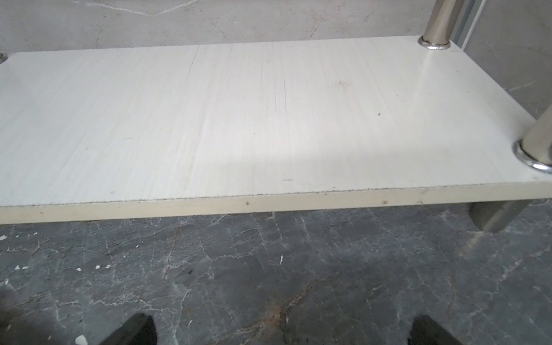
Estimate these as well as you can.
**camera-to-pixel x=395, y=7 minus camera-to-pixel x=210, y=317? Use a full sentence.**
Relative to the camera, pixel x=395, y=7 is deeper than pixel x=210, y=317 by 22.0 cm.

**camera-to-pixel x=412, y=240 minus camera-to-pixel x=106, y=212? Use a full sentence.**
Relative to the camera, pixel x=412, y=240 is deeper than pixel x=106, y=212 by 4.0 cm.

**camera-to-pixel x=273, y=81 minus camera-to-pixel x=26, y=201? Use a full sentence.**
Relative to the camera, pixel x=273, y=81 is deeper than pixel x=26, y=201 by 7.5 cm.

